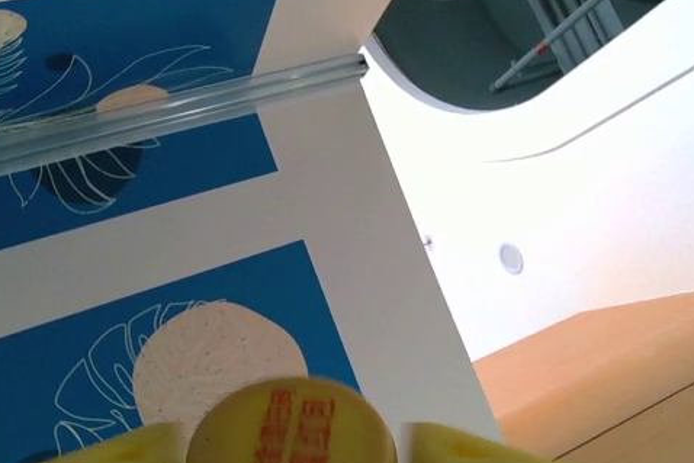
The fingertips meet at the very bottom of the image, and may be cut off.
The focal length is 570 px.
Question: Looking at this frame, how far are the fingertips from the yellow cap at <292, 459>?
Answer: 14 mm

